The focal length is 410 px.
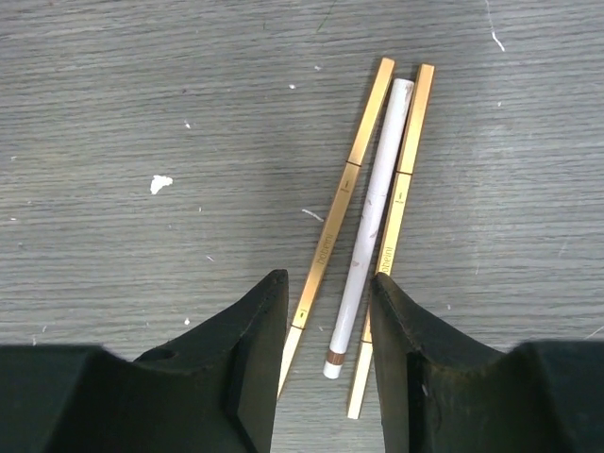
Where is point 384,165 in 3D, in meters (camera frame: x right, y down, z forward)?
(0.032, -0.024, 0.157)

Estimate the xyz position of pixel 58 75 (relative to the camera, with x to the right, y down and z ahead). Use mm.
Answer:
(-96, -60, 170)

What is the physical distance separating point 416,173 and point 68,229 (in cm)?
15.1

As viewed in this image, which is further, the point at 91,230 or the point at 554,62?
the point at 91,230

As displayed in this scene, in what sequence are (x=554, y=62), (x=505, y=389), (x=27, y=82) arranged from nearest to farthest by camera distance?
(x=505, y=389)
(x=554, y=62)
(x=27, y=82)

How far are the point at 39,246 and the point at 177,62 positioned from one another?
103mm

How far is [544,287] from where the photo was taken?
0.16m

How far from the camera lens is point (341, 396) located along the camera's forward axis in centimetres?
18.7

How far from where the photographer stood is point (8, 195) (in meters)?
0.19

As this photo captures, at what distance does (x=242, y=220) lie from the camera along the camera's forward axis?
17.3cm

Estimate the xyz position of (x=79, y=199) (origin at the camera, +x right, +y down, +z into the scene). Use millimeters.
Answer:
(-94, -11, 181)

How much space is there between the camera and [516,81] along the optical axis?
14.6 cm

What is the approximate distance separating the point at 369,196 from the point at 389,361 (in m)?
0.08

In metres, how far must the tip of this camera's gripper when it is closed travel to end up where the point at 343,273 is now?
0.03

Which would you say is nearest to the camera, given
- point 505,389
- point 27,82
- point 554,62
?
point 505,389

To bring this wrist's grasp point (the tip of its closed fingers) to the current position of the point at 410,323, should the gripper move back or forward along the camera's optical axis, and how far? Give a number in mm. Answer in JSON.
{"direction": "back", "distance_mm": 57}

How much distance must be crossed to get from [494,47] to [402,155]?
51mm

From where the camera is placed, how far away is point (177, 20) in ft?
0.52

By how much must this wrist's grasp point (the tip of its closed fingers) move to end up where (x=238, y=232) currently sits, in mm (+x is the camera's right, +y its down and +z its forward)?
(-36, -17, 26)

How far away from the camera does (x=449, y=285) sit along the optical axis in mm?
167

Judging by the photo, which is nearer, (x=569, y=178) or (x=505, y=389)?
(x=505, y=389)

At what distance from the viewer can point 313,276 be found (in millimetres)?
171

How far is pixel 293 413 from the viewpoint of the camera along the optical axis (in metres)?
0.19

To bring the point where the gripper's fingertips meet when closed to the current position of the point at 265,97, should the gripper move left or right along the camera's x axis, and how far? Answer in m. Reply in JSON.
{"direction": "left", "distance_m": 0.023}

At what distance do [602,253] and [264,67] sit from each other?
0.15 m
